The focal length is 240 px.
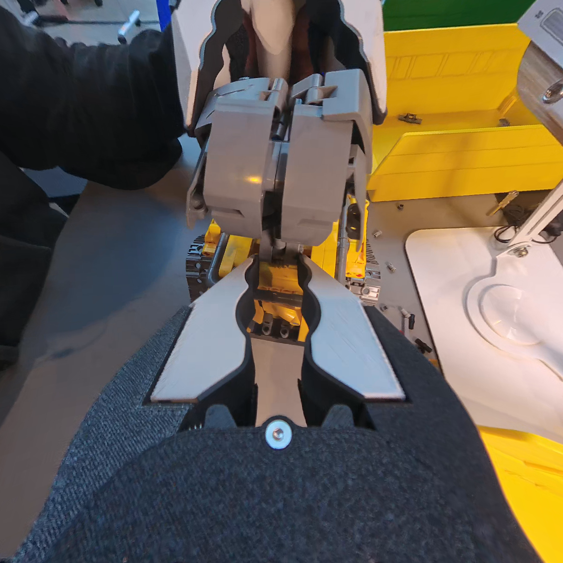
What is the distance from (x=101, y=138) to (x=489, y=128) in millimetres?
435

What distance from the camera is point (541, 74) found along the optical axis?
6.42 inches

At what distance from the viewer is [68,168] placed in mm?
327

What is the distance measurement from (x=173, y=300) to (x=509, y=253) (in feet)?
1.249

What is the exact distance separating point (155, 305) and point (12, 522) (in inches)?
7.61

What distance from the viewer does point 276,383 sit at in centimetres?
22.6

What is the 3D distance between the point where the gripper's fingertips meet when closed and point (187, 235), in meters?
0.199

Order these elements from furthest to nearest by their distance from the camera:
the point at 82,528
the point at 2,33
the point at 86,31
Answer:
the point at 86,31
the point at 2,33
the point at 82,528

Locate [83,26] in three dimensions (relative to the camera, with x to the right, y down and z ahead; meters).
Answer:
(-1.813, -2.336, 2.162)

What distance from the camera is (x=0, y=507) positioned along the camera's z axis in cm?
18.9

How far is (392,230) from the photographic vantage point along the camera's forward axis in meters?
0.301

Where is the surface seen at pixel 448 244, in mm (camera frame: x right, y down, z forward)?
(203, -45, 287)

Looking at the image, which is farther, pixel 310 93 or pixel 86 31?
pixel 86 31

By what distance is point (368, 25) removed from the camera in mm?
111

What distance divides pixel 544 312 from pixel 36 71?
583mm

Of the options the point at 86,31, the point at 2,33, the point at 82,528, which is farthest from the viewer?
the point at 86,31

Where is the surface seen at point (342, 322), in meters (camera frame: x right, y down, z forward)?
(0.023, 0.015, 0.087)

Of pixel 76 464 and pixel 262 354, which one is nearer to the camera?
pixel 76 464

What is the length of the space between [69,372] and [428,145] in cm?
42.3

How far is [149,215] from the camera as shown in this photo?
1.046 ft

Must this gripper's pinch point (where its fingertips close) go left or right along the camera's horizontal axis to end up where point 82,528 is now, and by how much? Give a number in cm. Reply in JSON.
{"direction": "left", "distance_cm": 3.3}

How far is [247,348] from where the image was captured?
0.076 metres

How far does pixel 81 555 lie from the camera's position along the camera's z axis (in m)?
0.037

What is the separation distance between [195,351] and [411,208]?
33.5cm

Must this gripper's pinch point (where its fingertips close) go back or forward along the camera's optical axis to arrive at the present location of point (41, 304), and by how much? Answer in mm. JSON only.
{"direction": "forward", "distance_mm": 112}

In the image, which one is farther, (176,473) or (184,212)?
(184,212)

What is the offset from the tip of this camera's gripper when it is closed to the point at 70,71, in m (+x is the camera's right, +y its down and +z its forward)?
(-0.234, -0.218, 0.109)
